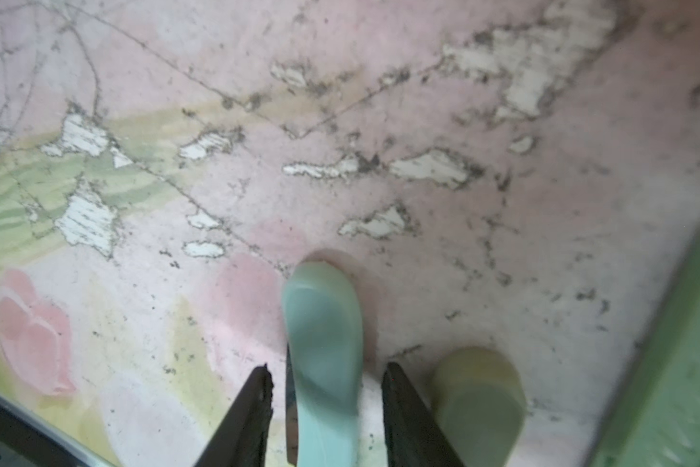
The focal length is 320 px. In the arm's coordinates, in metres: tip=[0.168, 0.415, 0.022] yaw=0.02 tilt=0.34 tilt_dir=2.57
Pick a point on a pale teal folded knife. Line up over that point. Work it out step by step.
Pale teal folded knife: at (323, 316)
Where the gripper would land: (324, 384)
Offset right in the picture ≈ 0.000 m
Offset up in the picture ≈ 0.023 m
Picture right, in the arm's axes = (cos(yaw), sin(yaw)) = (cos(0.02), sin(0.02)) = (1.000, 0.020)
Picture up, in the arm's axes = (-sin(yaw), cos(yaw)) = (-0.020, 1.000)
Move = offset right × picture right + offset up × picture up = 0.000 × (1.000, 0.020) + 0.023 × (-0.020, 1.000) = (0.000, 0.023) m
Goal = tip + move = (0.168, 0.415) + (0.000, 0.023) = (0.168, 0.438) m
Distance to move = √(0.000² + 0.023²) = 0.023 m
Lined up to begin with (within 0.02 m)? 0.023 ≥ 0.02, so no
